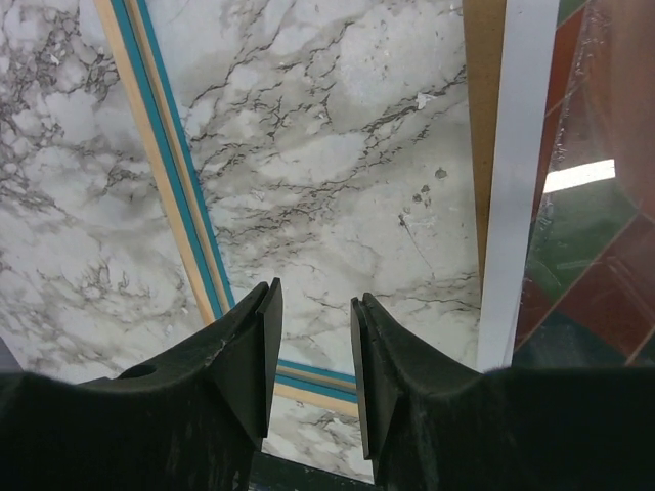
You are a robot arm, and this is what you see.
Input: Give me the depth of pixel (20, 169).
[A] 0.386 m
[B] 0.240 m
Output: A
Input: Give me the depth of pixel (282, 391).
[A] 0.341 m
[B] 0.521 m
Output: A
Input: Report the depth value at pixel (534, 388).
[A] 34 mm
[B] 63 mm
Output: A
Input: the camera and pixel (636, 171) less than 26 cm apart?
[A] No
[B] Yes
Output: B
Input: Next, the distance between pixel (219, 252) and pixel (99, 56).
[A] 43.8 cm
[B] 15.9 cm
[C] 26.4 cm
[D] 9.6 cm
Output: B
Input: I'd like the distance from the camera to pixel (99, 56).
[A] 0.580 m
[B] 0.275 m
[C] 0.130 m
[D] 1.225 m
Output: B
